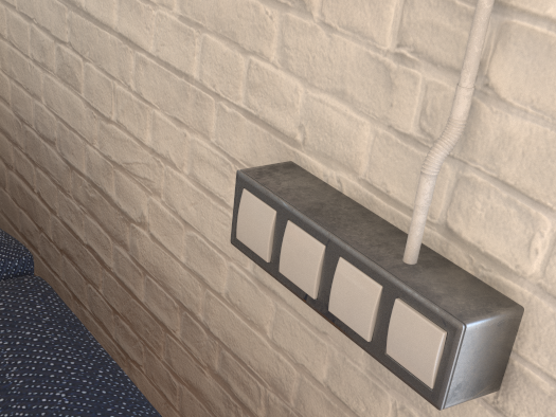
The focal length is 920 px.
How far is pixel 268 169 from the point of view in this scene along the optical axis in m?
1.17

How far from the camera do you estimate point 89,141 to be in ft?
5.69

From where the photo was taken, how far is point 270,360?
1.32 meters

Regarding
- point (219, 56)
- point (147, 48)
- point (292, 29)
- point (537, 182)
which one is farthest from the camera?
point (147, 48)

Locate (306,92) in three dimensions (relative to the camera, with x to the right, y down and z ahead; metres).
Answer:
(0.03, -0.13, 1.16)

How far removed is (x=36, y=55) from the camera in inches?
74.1

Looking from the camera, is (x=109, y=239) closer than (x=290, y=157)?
No

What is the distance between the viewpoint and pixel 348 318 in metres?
1.01

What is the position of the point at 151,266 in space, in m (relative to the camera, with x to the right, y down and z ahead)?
(-0.22, 0.10, 1.60)

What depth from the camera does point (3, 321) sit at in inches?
47.2

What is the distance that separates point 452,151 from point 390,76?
4.6 inches

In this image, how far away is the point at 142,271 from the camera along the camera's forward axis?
5.37 feet

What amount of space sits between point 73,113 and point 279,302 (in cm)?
70

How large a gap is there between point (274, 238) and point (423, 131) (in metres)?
0.22

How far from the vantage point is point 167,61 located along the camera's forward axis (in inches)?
56.6

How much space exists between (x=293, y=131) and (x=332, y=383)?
32 centimetres

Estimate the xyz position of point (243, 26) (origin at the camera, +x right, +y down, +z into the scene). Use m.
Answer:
(-0.05, -0.23, 1.26)

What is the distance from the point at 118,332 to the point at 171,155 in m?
0.46

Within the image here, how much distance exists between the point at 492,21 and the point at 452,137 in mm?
105

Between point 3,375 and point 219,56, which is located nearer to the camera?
point 3,375

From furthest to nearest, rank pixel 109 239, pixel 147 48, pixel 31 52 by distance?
pixel 31 52 → pixel 109 239 → pixel 147 48

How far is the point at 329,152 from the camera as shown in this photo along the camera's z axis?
3.74ft
